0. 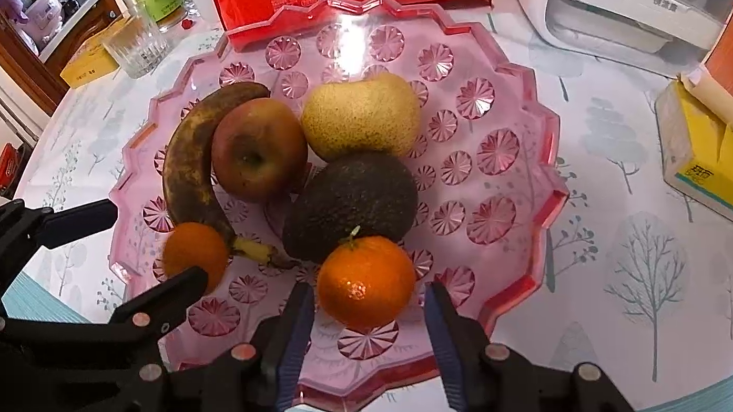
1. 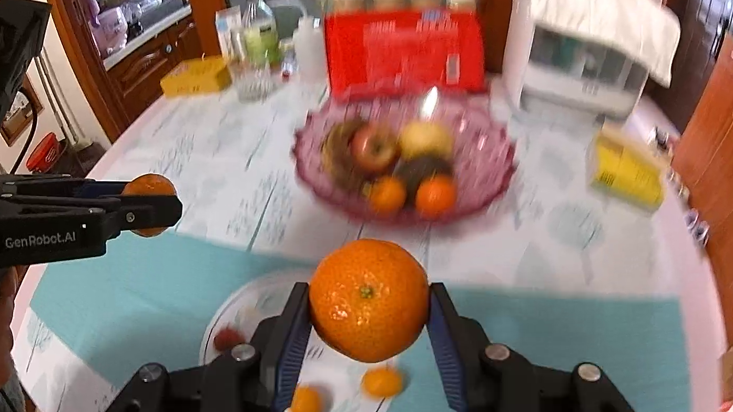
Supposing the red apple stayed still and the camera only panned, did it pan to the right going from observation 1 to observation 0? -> yes
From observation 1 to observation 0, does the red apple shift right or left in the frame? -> left
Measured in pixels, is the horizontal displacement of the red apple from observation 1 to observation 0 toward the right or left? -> left
